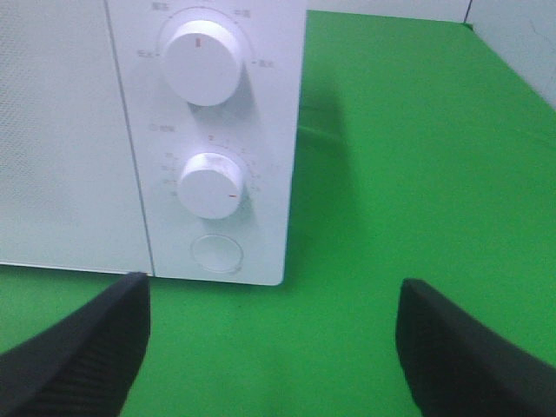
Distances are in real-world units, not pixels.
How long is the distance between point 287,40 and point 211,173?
0.262ft

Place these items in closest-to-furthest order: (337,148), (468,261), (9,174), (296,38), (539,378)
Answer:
(539,378) → (296,38) → (9,174) → (468,261) → (337,148)

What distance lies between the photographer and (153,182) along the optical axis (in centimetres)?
26.1

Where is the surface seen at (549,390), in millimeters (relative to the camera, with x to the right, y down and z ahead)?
(45, 33, 73)

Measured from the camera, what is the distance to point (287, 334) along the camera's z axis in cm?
29.5

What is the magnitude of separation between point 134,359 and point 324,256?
10.40 inches

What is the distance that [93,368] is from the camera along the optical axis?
0.251 feet

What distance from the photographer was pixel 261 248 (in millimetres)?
291

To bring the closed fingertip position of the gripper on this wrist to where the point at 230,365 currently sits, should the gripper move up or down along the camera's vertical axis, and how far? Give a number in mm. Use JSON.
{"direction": "down", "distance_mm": 77}

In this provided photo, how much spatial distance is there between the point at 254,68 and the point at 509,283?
0.274 meters

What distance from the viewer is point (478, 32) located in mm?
853

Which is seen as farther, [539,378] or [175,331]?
[175,331]

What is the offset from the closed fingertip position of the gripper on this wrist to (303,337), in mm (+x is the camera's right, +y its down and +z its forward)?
(16, 66, 174)

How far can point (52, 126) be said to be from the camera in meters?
0.243

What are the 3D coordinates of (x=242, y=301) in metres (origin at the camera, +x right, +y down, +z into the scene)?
(-0.026, 0.079, 0.315)

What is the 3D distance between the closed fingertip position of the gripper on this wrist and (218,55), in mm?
126

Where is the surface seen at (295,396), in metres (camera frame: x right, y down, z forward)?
(0.010, 0.122, 0.261)

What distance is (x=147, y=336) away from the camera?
0.378 ft

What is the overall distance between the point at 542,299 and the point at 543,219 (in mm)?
113

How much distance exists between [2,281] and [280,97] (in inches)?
9.55

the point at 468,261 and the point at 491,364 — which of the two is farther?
the point at 468,261

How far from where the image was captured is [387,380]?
27.5 centimetres

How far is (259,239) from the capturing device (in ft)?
0.937

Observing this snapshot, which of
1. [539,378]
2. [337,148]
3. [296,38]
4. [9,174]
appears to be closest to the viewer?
[539,378]

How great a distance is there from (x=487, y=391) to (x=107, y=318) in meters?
0.075

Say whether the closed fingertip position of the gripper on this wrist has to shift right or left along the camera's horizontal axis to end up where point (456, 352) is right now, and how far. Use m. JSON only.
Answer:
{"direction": "right", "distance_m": 0.038}

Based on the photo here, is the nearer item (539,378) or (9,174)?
(539,378)
